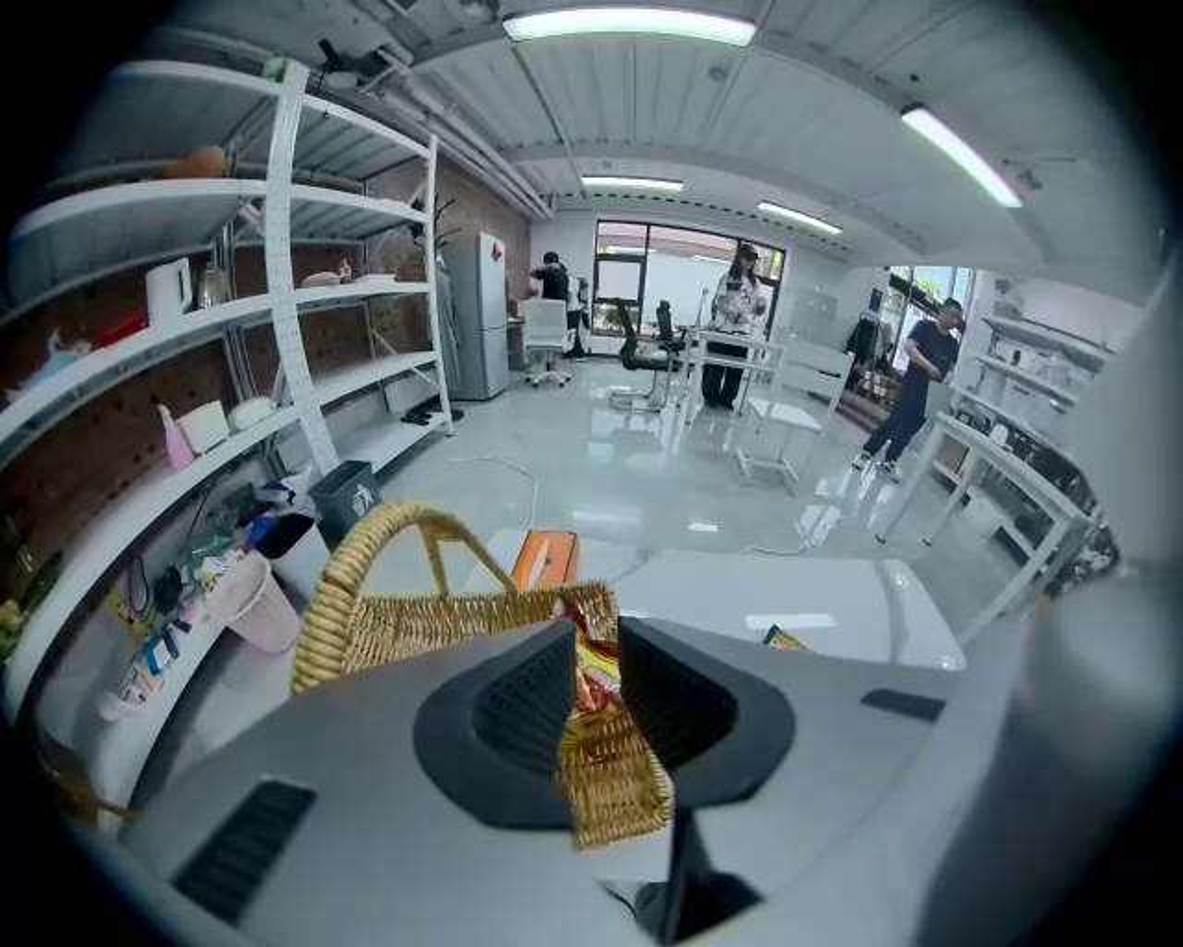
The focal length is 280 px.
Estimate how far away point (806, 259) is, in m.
3.289
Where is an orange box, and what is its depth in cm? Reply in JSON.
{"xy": [548, 561], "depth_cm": 39.6}
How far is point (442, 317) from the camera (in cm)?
175.0
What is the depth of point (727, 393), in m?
2.710
